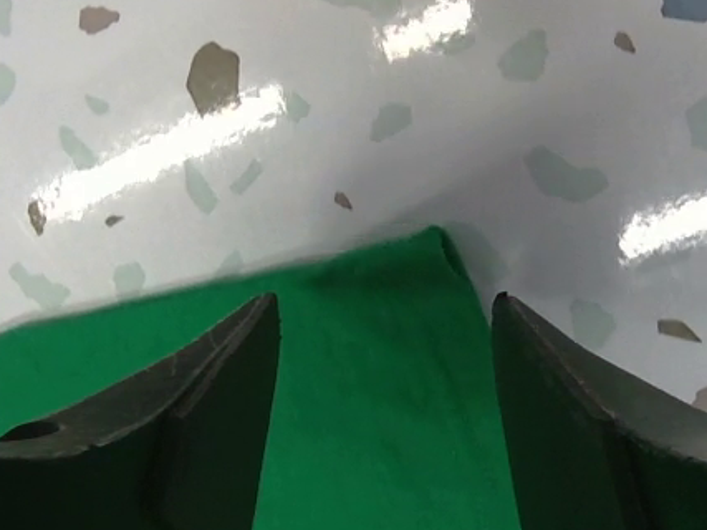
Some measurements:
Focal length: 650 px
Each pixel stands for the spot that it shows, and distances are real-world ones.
The distance separating the spot at pixel (423, 229) and the spot at pixel (479, 472) is roughly 7.1 cm.
The distance separating the spot at pixel (477, 110) and the spot at pixel (274, 270) is roughly 6.6 cm.
The distance separating the spot at pixel (515, 303) and the spot at pixel (477, 216) is roughly 2.5 cm.
Relative to the camera, the spot at pixel (336, 443) sits at a depth of 18.5 cm.
Ranking the spot at pixel (477, 216) and the spot at pixel (479, 472) by depth, the farther comes out as the spot at pixel (479, 472).
Relative to the camera, the spot at pixel (477, 110) sits at a depth of 14.4 cm.
Seen from the camera, the spot at pixel (423, 229) lies at a depth of 15.7 cm.
